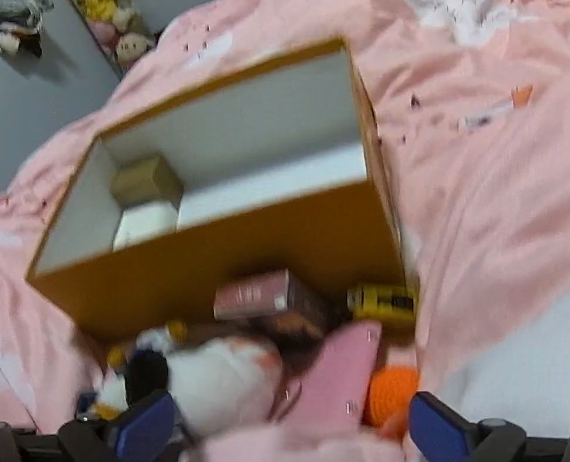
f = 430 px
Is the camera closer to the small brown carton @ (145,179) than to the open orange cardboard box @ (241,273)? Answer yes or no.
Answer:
No.
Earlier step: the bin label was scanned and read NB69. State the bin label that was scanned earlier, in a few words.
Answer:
The label was NB69.
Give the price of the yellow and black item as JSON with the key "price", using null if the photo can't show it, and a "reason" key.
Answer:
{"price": null, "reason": "The photo doesn't show what it cost, so I can't tell."}
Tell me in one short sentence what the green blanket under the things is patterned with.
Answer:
The blanket is pink, not green, with small dark marks and white patches on it.
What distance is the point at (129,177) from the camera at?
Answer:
439 millimeters.
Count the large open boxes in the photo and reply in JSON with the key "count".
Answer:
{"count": 1}
